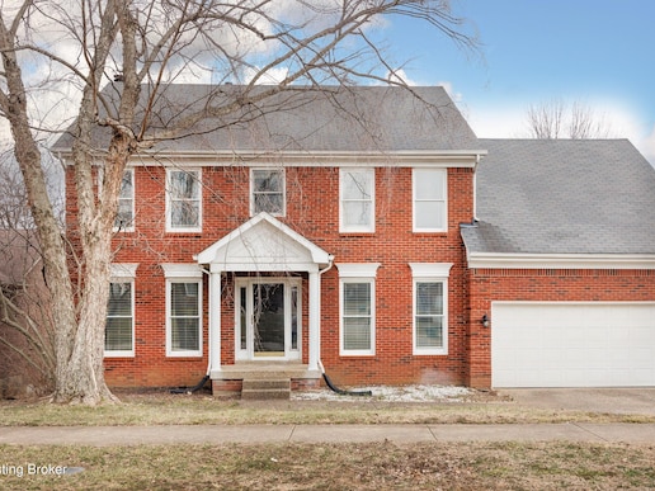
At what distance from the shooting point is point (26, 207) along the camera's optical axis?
53.1 feet

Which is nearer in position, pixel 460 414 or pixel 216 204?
pixel 460 414

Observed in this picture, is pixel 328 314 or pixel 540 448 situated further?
pixel 328 314

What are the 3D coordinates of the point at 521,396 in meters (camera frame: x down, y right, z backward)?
(3.38, 4.33, -15.65)

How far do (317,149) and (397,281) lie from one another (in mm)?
3763

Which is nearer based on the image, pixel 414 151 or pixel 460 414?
pixel 460 414

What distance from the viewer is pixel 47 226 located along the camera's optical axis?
13309mm

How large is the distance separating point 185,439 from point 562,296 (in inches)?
425

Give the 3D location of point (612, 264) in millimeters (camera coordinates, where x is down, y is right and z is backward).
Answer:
(457, 6855, -16785)

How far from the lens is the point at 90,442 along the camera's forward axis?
9.19 meters

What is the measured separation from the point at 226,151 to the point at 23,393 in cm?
788

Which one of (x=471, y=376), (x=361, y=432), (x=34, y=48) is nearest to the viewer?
(x=361, y=432)

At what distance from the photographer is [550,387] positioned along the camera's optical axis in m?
16.9

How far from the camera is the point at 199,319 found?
1732 cm

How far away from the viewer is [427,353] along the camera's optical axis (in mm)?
17163

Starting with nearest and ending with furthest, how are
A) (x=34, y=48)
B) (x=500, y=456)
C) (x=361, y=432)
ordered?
(x=500, y=456)
(x=361, y=432)
(x=34, y=48)

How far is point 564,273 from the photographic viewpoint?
16.8 meters

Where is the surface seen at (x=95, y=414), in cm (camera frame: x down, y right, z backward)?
(269, -369, -1133)

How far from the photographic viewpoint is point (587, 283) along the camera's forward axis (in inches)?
664

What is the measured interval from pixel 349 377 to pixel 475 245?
441cm

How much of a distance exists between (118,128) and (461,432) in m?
7.66

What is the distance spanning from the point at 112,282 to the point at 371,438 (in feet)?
33.2

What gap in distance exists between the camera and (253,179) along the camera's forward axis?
1743cm
